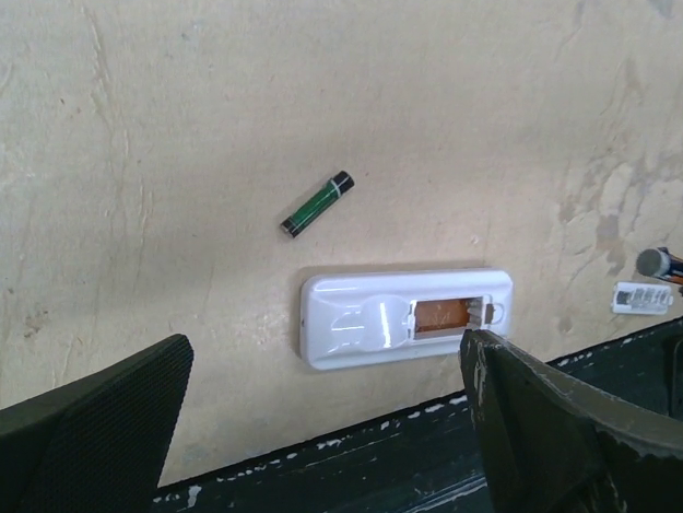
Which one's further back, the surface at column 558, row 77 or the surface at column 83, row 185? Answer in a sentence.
In terms of distance to the camera, between the surface at column 558, row 77 and the surface at column 83, row 185 the larger belongs to the surface at column 558, row 77.
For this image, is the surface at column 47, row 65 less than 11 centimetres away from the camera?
No
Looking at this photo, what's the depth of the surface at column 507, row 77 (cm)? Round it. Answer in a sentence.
The surface at column 507, row 77 lies at roughly 28 centimetres from the camera.
